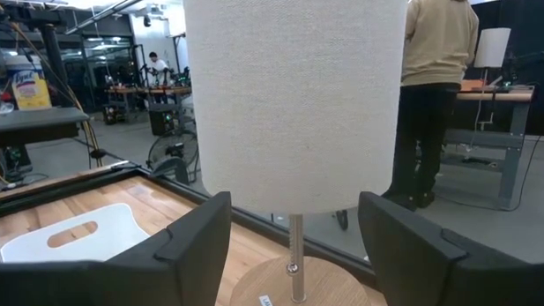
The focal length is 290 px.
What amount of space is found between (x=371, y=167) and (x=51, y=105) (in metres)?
1.31

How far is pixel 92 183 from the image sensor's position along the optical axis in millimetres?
669

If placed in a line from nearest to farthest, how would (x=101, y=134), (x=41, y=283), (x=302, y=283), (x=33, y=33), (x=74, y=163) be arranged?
(x=41, y=283) → (x=302, y=283) → (x=33, y=33) → (x=74, y=163) → (x=101, y=134)

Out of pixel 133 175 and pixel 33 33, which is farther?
pixel 33 33

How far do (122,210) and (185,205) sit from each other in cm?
17.0

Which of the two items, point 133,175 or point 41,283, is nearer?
point 41,283

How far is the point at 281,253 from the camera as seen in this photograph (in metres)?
0.41

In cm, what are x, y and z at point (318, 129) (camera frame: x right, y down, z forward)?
(3.0, -1.5, 18.2)

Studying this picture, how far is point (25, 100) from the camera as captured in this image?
3.442 ft

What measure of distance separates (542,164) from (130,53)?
18.076 ft

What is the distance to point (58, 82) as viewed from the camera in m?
1.08

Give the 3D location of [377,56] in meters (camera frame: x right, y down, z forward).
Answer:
(0.065, -0.059, 0.175)

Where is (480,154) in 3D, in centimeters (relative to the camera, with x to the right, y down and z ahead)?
(194.4, 1.7, 264.0)

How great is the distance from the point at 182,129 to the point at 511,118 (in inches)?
124.92

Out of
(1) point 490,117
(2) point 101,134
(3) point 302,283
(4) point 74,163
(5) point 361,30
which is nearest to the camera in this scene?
(5) point 361,30

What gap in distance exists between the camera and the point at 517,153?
1.83 meters

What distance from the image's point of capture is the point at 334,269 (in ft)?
1.11

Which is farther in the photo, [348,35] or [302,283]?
[302,283]

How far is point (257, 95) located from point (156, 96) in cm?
471.3

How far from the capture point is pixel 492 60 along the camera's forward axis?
6.286 ft

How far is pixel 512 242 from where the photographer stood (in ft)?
5.07

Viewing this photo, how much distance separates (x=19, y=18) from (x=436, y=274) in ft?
4.72

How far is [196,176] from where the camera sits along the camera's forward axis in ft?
8.04
